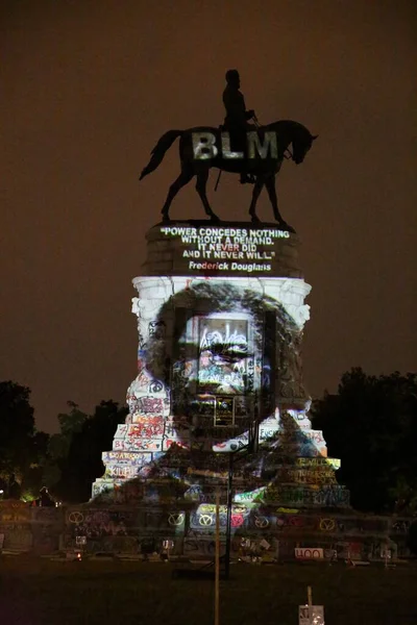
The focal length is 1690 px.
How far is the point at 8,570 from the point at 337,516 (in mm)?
18770

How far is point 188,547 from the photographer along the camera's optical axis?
6862 cm

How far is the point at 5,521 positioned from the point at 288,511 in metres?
11.9

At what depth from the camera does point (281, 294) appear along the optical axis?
76.4 m

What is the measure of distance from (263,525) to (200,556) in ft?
16.2

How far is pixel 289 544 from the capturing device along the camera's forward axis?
69.0 meters

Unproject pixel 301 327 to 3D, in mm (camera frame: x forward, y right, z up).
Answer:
(77250, 4262, -691)

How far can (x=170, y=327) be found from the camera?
76.1 m

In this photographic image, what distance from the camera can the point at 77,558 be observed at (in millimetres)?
64812

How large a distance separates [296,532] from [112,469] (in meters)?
8.76

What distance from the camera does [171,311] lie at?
7594cm

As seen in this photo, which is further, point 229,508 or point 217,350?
point 217,350

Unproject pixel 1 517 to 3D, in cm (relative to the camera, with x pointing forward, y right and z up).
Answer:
(7144, -874, -865)

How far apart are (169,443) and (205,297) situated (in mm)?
6849

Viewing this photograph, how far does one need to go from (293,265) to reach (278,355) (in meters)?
4.36

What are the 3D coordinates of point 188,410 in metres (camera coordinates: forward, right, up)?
(74.69, -0.90, -4.35)

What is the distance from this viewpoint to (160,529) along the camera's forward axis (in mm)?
70188

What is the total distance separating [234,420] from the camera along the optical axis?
74.6 meters

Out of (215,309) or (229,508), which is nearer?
(229,508)

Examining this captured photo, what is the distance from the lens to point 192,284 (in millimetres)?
75812
